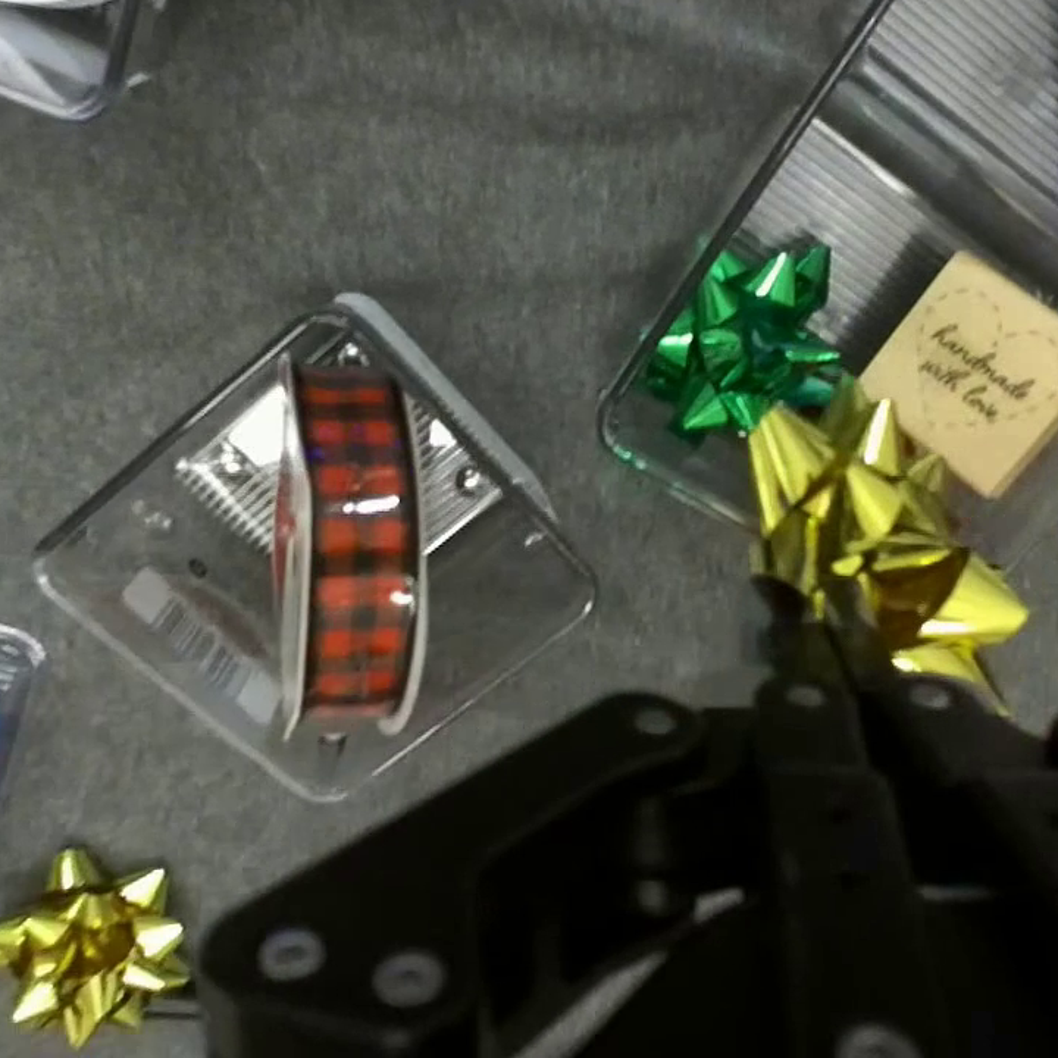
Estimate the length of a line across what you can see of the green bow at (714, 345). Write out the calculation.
Actual size: about 4.6 cm
Edges: (655, 352), (814, 334)
Size in the image = sqrt((814 - 655)^2 + (352 - 334)^2) = 160 px
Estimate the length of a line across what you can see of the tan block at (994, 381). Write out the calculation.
Actual size: about 5.3 cm
Edges: (908, 313), (1057, 432)
Size in the image = sqrt((1057 - 908)^2 + (432 - 313)^2) = 191 px
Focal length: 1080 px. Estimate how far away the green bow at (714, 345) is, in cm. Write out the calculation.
Depth = focal length * actual size / size in the image = 1080 * 4.6 / 160 = 31.1 cm
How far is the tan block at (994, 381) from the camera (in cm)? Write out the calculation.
Depth = focal length * actual size / size in the image = 1080 * 5.3 / 191 = 30.0 cm
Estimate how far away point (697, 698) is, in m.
0.379
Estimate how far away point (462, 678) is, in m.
0.362
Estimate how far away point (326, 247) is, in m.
0.307
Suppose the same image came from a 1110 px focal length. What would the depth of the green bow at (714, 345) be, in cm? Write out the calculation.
Depth = focal length * actual size / size in the image = 1110 * 4.6 / 160 = 31.9 cm
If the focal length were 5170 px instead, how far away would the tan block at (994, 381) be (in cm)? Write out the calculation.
Depth = focal length * actual size / size in the image = 5170 * 5.3 / 191 = 143.5 cm
